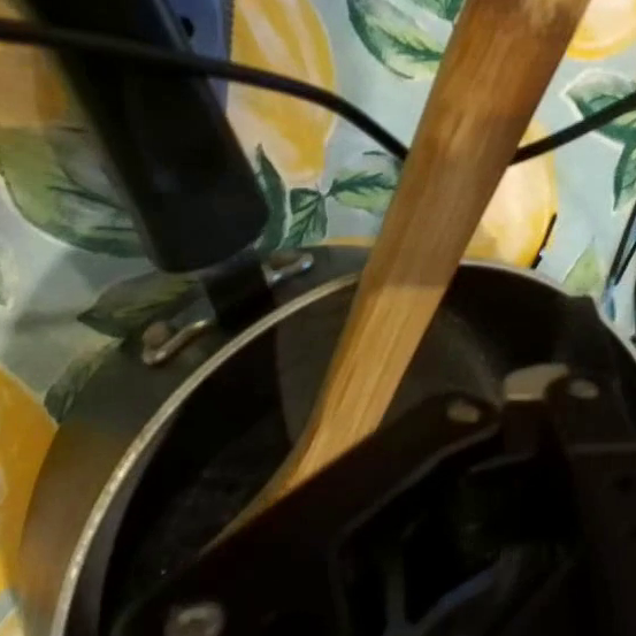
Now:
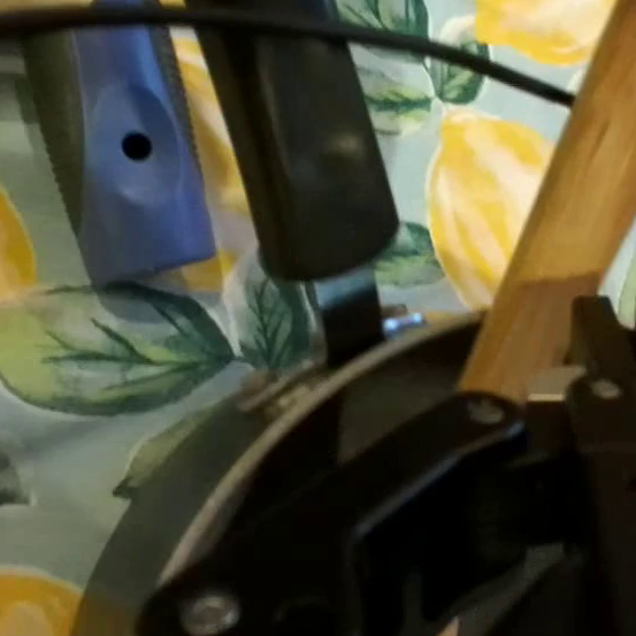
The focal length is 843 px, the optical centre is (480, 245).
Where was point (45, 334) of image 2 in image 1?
[56, 165]
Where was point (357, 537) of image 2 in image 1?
on the gripper
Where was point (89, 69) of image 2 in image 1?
out of view
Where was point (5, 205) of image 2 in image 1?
hidden
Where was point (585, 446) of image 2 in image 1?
on the gripper
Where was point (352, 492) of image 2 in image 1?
on the gripper
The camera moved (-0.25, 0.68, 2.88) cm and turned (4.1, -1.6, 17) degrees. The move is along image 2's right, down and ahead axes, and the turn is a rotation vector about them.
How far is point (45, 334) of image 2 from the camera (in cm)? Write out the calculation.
Match in image 1: (56, 165)
Lens distortion: small
Corrected for the turn = (56, 165) rotated by (-4.1, 1.6, -17) degrees = (88, 348)
Disparity in x = 88 - 45 = 43 px
Pixels from centre = 88 - 480 = -392 px
Depth = (focal length * move right - pixels from centre * move ahead) / disparity = (843 * (-0.25) - (-392) * 2.88) / 43 = (-210.75 - (-1128.96)) / 43 = 918.21 / 43 = 21.4 cm
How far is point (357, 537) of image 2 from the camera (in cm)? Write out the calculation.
Match in image 1: it moves with the camera, so can't triangulate
Depth: about 9.4 cm
